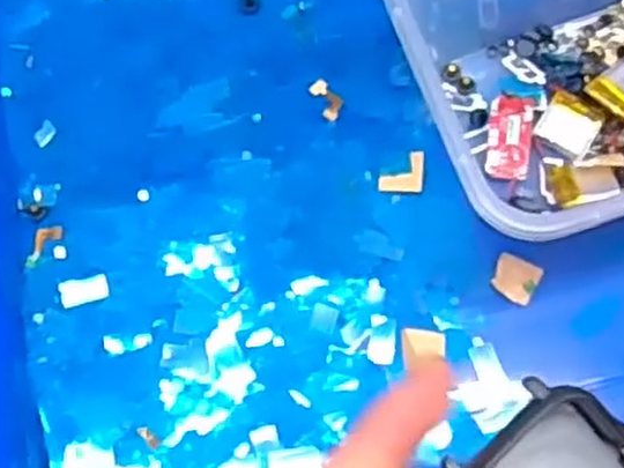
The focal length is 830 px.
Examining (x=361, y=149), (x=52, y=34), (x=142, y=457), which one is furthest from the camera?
(x=52, y=34)

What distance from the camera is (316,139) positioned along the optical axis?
30.2 cm

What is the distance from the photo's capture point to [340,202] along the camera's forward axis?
292 millimetres

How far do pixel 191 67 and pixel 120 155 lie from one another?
0.141 feet

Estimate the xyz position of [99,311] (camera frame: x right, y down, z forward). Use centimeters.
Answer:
(-7.2, 2.7, 28.6)

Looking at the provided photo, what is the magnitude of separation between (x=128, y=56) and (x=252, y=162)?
0.222 ft

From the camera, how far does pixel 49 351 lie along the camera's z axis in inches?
11.10

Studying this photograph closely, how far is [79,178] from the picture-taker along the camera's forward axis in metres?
0.30

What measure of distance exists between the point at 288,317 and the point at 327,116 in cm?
7.7

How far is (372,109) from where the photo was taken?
0.30 meters

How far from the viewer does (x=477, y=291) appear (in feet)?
0.92

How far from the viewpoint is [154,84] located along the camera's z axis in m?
0.31

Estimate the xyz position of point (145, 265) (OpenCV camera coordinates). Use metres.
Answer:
(-0.057, 0.011, 0.287)

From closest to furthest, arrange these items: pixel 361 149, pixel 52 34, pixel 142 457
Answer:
1. pixel 142 457
2. pixel 361 149
3. pixel 52 34

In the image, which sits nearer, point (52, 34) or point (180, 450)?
point (180, 450)

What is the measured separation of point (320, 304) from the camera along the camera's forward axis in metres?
0.28

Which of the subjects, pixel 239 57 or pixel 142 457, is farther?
pixel 239 57

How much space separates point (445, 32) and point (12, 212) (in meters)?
0.17

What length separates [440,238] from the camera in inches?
11.27

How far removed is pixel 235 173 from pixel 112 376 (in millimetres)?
81

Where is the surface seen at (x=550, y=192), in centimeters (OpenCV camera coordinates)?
(8.3, -1.4, 28.4)

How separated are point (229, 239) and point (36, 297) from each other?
68 millimetres

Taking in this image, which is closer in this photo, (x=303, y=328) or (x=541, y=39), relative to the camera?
(x=303, y=328)
